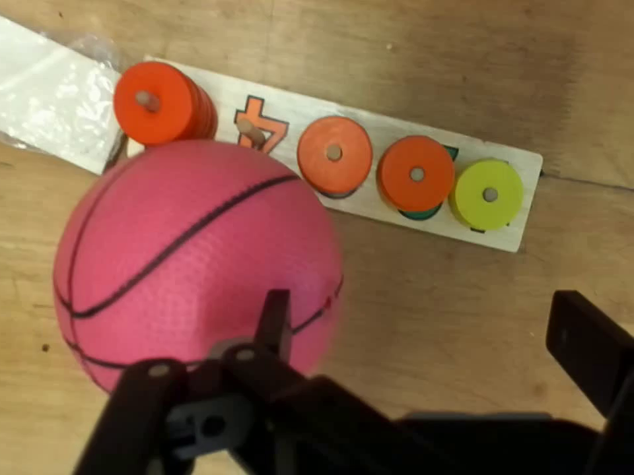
**Question:** Quick one: depth of pixel [553, 124]?
**Answer:** 10.3 in.

**Question:** Give the depth of the peg board located at [365, 121] relative to the camera.
**Answer:** 9.9 in.

**Question:** Which is more close to camera, pixel [308, 274] or pixel [35, 414]?
**Answer:** Pixel [308, 274].

**Question:** how far away is pixel [155, 212] from the camera in this shot
**Answer:** 6.3 in.

**Question:** How far is the peg board located at [365, 121] away from pixel [155, 212]?
**Answer:** 5.2 in.

**Question:** How far is pixel [351, 311] from me, looking through this camera?
**Answer:** 10.8 in.

